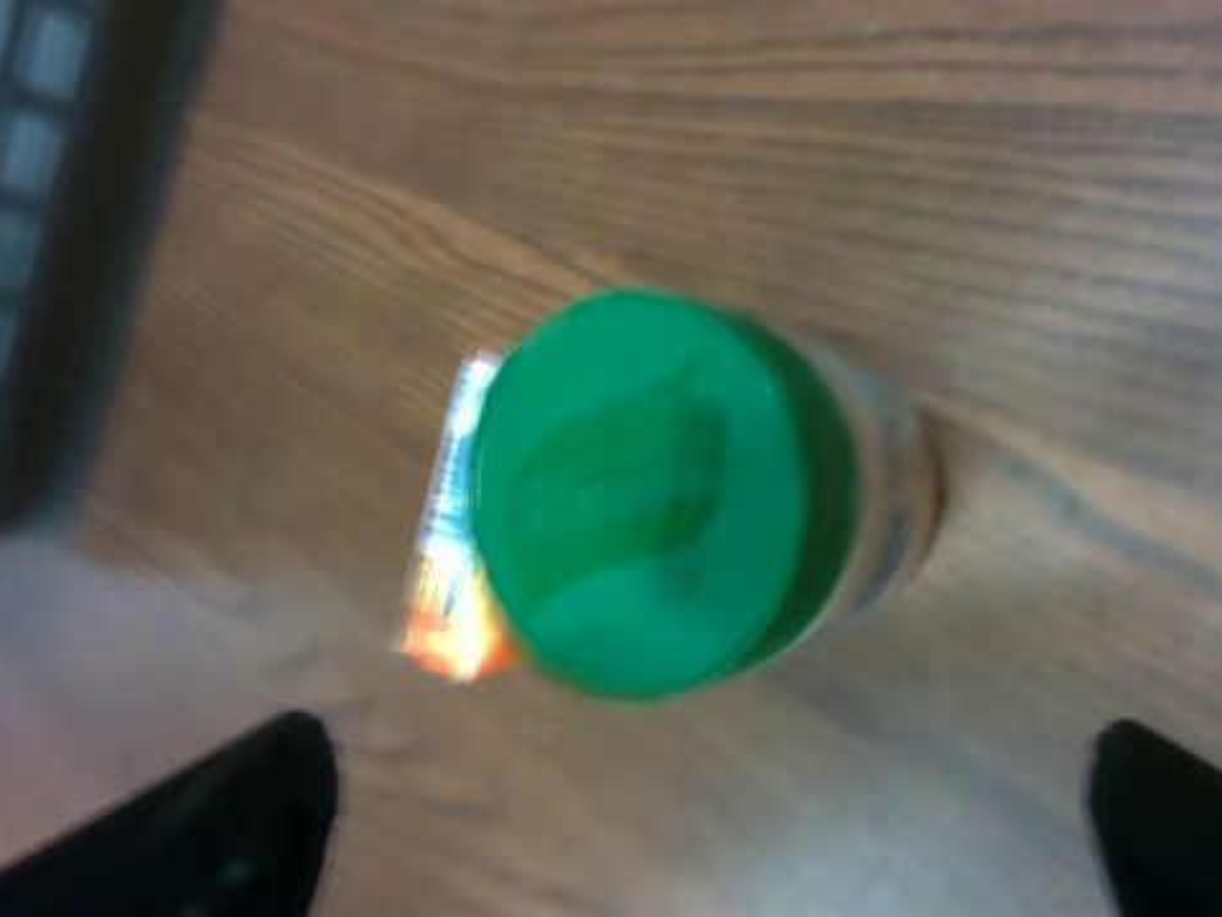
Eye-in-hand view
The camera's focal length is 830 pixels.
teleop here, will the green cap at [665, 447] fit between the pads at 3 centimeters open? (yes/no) no
